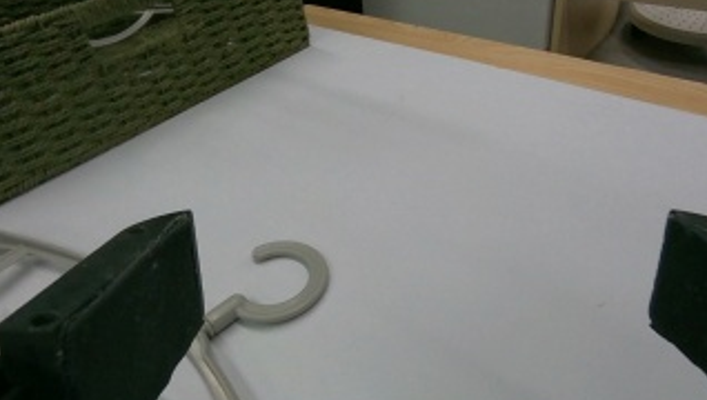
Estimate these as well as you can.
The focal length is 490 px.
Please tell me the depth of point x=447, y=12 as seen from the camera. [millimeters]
Approximately 1619 millimeters.
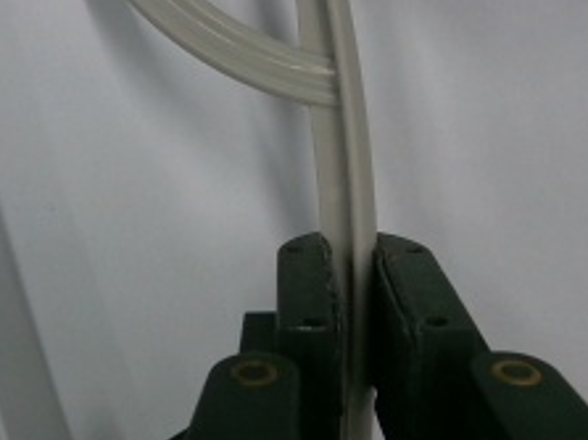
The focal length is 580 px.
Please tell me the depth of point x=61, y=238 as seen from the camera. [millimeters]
Approximately 124 millimeters.
